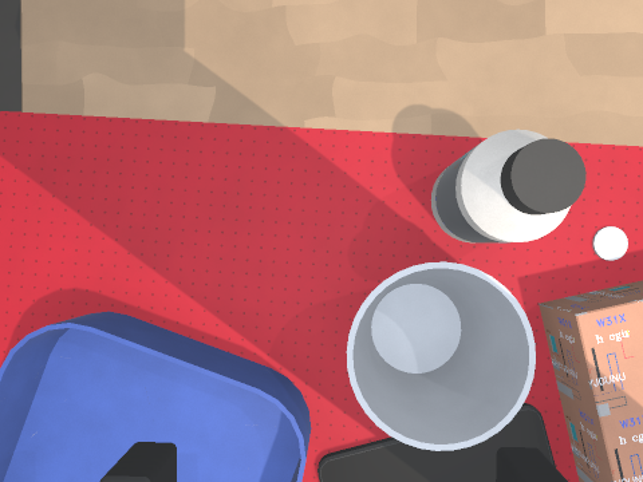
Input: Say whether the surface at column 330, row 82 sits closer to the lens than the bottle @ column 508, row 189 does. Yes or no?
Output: No.
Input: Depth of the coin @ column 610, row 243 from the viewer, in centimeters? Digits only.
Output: 29.4
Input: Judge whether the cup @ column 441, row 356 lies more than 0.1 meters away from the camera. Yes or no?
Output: Yes.
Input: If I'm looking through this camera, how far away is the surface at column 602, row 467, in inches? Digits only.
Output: 10.2
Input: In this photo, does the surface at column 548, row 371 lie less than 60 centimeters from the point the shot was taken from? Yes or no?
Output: Yes.
